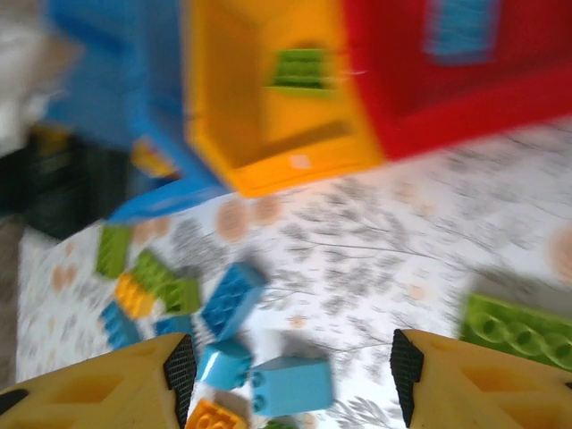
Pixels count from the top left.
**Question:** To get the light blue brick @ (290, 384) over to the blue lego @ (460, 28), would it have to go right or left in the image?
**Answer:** right

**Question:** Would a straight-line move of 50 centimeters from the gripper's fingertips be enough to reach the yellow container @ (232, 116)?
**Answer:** Yes.

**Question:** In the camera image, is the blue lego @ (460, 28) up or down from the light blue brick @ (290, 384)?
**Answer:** up

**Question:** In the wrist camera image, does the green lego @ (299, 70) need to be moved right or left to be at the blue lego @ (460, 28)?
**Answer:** right

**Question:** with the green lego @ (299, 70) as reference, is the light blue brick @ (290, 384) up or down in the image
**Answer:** down

